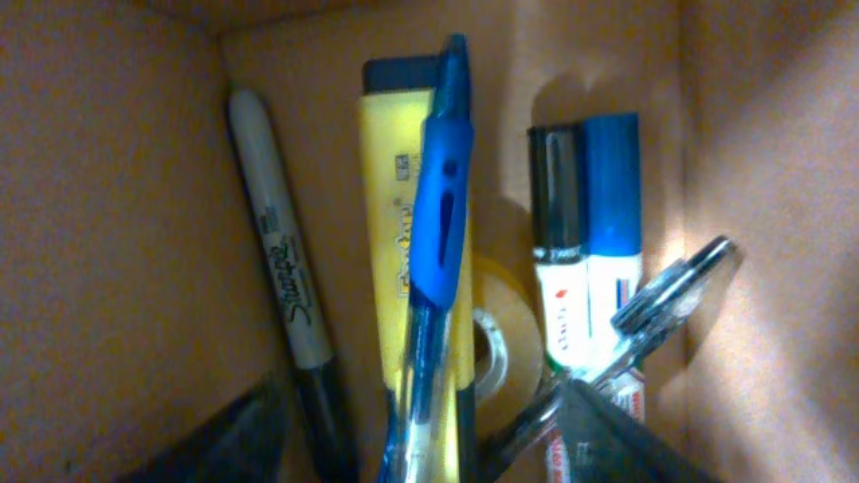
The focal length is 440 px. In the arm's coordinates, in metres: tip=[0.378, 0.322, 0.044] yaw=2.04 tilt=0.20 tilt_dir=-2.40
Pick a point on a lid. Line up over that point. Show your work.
Lid: pixel (610, 132)
Where the gripper would land: (434, 311)
Offset right in the picture: about 0.045 m
Offset up in the picture: about 0.057 m
Picture right, in the arm's axes = (cos(yaw), sin(yaw)) = (cos(2.04), sin(2.04)) = (-0.452, 0.892)
Picture up, in the arm's axes = (-sin(yaw), cos(yaw)) = (-0.892, -0.452)
Move = offset right * picture right + offset up * picture up = 0.045 * (-0.452, 0.892) + 0.057 * (-0.892, -0.452) = (-0.071, 0.014) m
New position = tip + move = (0.378, 0.322) + (-0.071, 0.014) = (0.307, 0.336) m
Distance to move = sqrt((-0.071)^2 + 0.014^2) = 0.072 m
Already lined up (within 0.02 m)? 0.072 >= 0.02, so no
